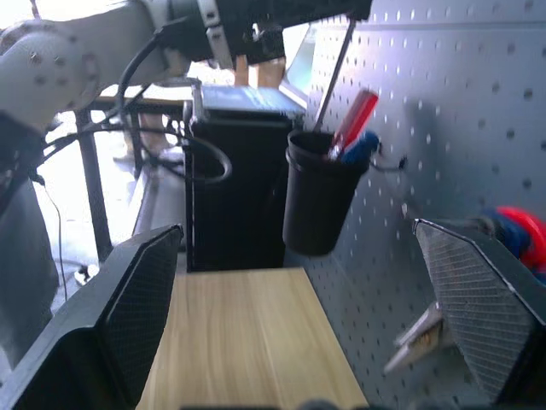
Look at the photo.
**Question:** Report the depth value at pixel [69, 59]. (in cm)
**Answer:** 21.6 cm

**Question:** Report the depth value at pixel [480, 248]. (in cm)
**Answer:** 7.6 cm

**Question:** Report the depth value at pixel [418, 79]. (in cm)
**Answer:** 29.4 cm

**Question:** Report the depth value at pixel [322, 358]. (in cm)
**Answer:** 43.4 cm

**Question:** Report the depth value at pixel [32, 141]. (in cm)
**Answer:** 22.6 cm

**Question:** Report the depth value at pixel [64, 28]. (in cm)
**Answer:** 21.3 cm

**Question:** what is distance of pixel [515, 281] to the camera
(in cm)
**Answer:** 6.7 cm

